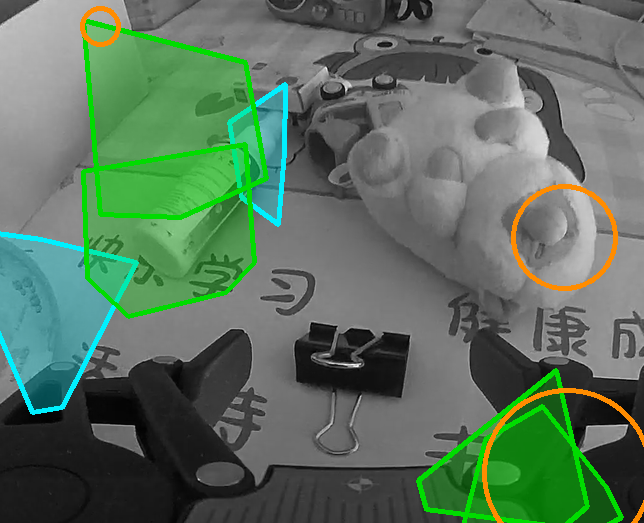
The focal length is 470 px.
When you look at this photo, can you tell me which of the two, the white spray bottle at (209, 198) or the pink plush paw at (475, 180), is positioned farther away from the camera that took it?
the white spray bottle
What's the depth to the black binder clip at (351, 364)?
16.8 cm
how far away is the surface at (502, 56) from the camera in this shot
34.7 cm
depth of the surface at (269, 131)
25.7 cm
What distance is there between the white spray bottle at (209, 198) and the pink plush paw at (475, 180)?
12.3 cm
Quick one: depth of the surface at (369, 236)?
22.9 cm
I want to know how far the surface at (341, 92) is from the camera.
24.3 cm
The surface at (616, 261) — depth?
20.1 cm
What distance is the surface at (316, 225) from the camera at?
23.8 cm
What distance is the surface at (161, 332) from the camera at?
20.5 cm
